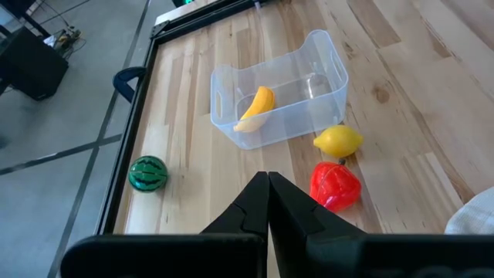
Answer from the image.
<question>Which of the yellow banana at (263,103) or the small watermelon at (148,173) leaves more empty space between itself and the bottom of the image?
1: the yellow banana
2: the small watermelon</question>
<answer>1</answer>
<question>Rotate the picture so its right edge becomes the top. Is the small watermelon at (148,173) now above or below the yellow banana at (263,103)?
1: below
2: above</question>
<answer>1</answer>
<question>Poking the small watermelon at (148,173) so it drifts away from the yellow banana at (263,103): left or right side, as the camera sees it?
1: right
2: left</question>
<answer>1</answer>
